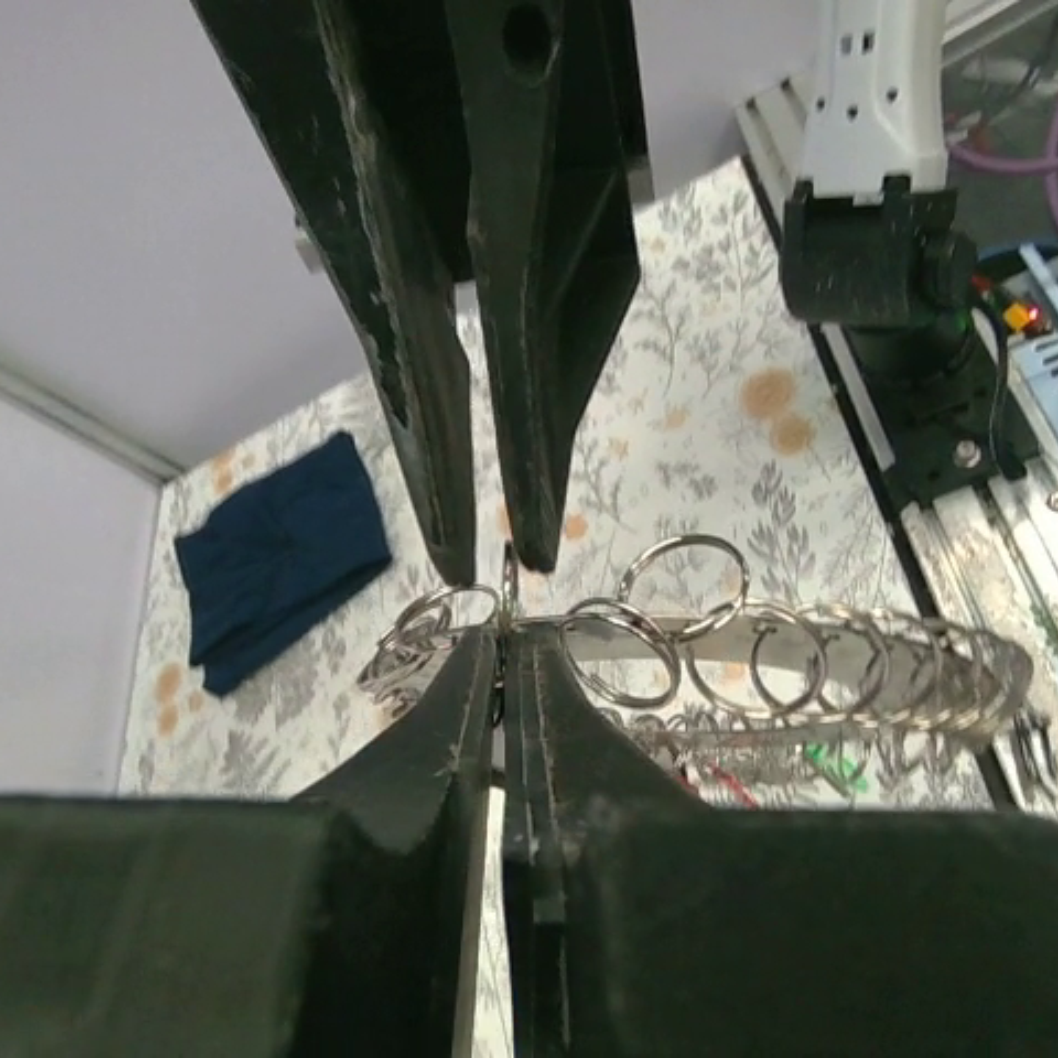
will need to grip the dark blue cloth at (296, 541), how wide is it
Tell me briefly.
The width across the dark blue cloth at (296, 541) works out to 8.3 in.

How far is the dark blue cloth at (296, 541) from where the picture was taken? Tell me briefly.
The depth of the dark blue cloth at (296, 541) is 29.6 in.

